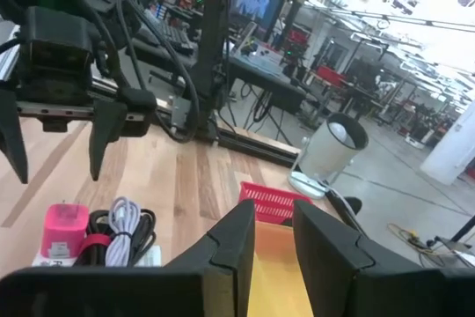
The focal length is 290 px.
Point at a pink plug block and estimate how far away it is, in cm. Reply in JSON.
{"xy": [67, 216], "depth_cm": 26.3}
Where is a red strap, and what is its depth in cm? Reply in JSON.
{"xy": [97, 238], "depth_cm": 27.2}
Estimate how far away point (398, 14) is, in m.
4.492
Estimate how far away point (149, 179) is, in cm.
48.7
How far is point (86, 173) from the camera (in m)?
0.431
